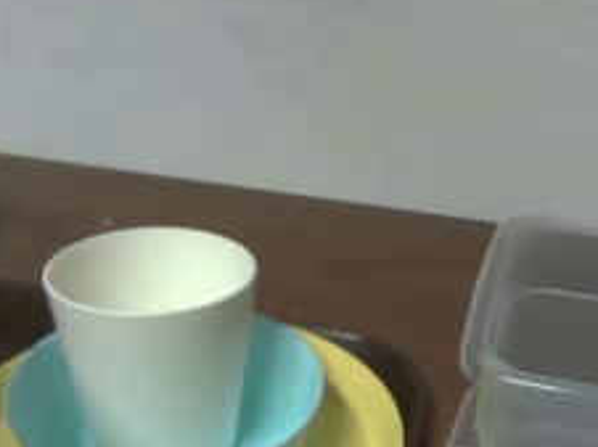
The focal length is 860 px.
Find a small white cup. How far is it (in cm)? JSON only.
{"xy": [152, 284], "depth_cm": 34.4}
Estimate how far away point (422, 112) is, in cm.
57.9
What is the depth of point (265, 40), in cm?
57.5
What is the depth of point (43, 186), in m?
0.603
